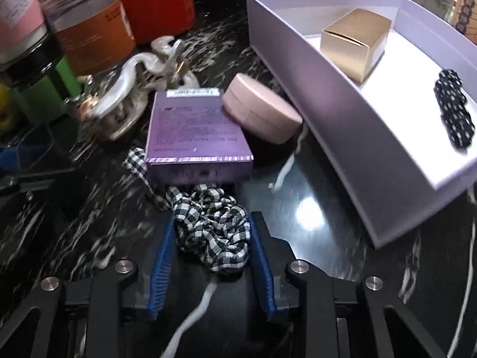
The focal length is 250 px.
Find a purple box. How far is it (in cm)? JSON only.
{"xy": [195, 143], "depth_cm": 12.6}
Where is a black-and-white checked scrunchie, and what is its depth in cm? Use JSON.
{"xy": [211, 223], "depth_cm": 11.8}
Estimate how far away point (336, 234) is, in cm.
12.1
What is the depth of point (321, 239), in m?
0.12
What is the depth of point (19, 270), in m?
0.12
